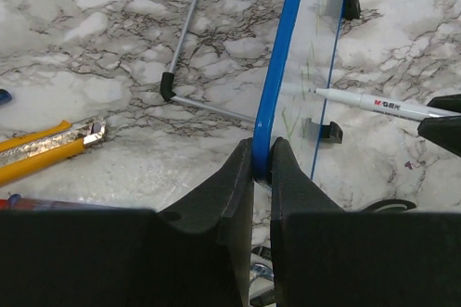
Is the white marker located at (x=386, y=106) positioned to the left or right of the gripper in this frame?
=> Easy: right.
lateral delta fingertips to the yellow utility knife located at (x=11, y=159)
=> About 8.0in to the left.
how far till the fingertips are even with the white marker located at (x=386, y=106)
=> That'd be 2.2in.
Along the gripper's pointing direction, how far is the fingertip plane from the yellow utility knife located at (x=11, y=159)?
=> Estimated 2.5in.
